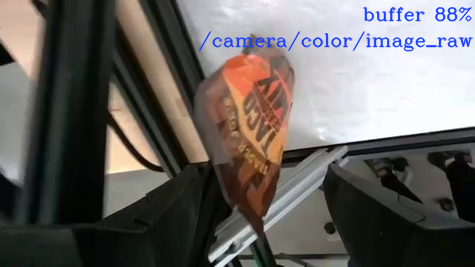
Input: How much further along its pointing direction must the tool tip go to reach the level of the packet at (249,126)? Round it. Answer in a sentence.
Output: Projected onto the approach axis, the distance from the fingertips to the packet at (249,126) comes to 3 cm.
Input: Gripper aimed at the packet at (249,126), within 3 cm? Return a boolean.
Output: True
